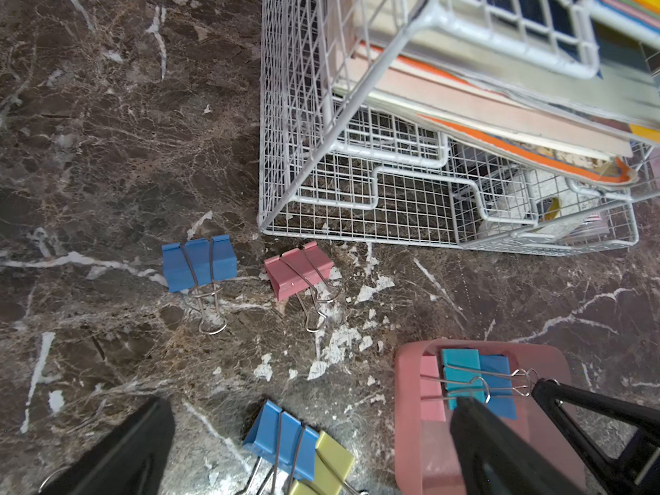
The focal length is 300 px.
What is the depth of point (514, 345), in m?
0.321
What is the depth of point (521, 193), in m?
0.260
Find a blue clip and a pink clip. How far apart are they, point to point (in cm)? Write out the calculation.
Blue clip: pixel (199, 263), depth ~ 21.5 cm
Pink clip: pixel (297, 269), depth ~ 23.9 cm
Difference across the image ~ 7.0 cm
Depth difference = 23.9 - 21.5 = 2.4 cm
Straight-line distance = sqrt(difference across the image**2 + depth difference**2) = sqrt(7.0**2 + 2.4**2) = 7.4 cm
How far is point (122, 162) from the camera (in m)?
0.231
